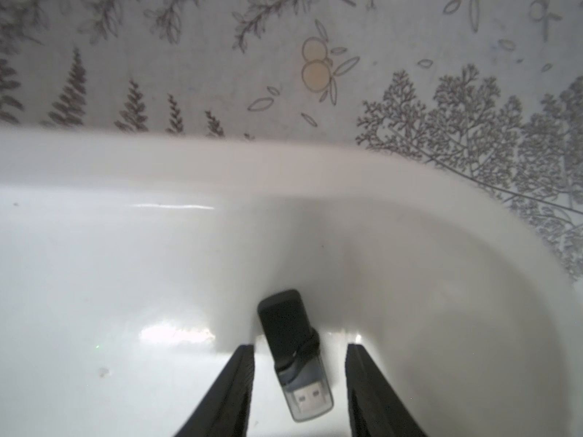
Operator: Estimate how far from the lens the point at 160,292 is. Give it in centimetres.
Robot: 9.4 cm
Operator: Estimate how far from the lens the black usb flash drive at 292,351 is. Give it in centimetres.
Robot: 9.5 cm
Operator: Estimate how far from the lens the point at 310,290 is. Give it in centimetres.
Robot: 10.0 cm
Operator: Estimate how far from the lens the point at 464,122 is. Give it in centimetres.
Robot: 9.5 cm
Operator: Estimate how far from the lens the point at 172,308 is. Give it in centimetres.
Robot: 9.6 cm
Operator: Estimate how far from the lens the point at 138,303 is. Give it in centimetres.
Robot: 9.4 cm
